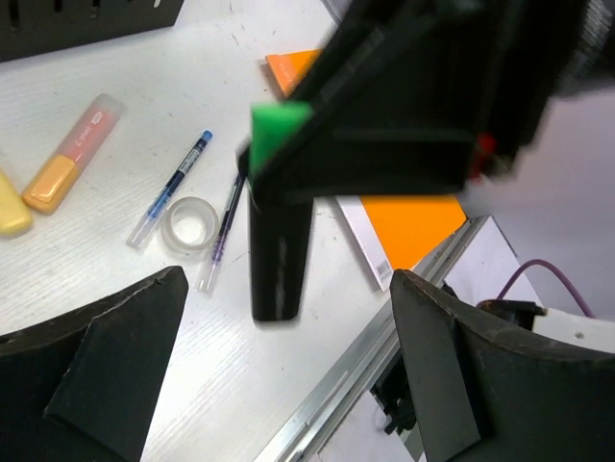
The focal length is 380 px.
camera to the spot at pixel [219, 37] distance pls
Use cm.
43.4 cm
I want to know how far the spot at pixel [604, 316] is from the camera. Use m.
0.622 m
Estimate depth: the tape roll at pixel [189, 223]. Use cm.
36.1 cm
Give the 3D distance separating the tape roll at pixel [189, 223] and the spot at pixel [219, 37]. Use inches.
9.1 in
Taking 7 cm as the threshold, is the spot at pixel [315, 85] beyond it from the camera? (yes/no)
yes
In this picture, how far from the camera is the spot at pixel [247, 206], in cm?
40.0 cm
